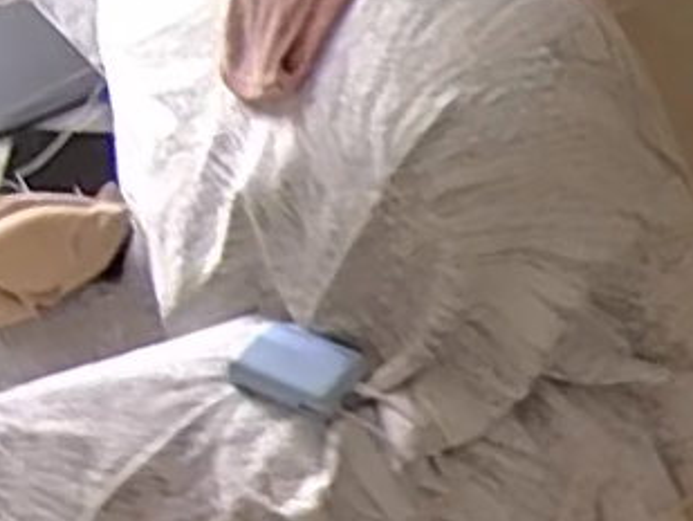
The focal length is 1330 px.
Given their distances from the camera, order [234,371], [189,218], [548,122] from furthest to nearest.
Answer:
[189,218], [234,371], [548,122]

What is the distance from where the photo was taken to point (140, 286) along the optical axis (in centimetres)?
152.2

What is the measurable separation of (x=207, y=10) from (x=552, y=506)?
2.243 feet

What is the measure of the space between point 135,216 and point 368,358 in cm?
42.3

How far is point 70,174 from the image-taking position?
1.608m

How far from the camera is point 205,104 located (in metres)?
1.428

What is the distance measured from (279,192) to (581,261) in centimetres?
32.3

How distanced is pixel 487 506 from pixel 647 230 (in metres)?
0.272

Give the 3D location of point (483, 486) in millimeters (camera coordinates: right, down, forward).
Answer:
(117, 193, 1146)

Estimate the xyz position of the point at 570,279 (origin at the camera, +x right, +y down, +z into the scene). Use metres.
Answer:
(0.189, 0.016, 1.113)

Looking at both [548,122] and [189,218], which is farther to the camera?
[189,218]

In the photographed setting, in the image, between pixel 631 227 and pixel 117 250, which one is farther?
pixel 117 250

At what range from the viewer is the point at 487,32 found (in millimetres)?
1141

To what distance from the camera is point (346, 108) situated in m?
1.186

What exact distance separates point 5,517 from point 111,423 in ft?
0.407

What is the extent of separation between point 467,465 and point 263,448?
6.91 inches

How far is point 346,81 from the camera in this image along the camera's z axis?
1.197 metres

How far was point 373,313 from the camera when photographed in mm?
1195

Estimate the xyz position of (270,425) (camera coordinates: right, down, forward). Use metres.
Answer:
(-0.066, 0.143, 1.180)

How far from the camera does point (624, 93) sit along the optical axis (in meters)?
1.186

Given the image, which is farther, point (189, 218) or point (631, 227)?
point (189, 218)

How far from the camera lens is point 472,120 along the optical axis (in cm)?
109.7

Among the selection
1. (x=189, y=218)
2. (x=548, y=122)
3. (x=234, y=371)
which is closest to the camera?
(x=548, y=122)
